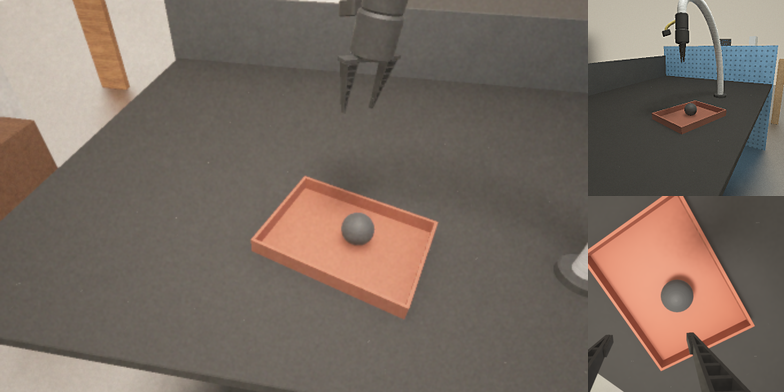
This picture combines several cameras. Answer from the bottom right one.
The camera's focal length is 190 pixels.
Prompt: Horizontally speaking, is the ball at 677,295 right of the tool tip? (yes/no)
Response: Yes.

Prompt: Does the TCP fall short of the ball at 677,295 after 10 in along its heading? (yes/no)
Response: No.

